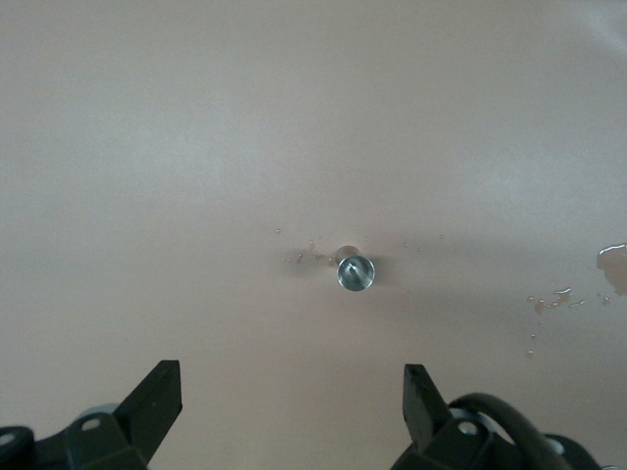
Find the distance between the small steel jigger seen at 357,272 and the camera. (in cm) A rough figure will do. 49 centimetres
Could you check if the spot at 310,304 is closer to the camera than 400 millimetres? No
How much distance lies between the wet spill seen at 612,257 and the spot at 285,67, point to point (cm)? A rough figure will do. 59 centimetres
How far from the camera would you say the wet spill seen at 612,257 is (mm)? 601 millimetres
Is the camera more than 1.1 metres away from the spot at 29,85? No
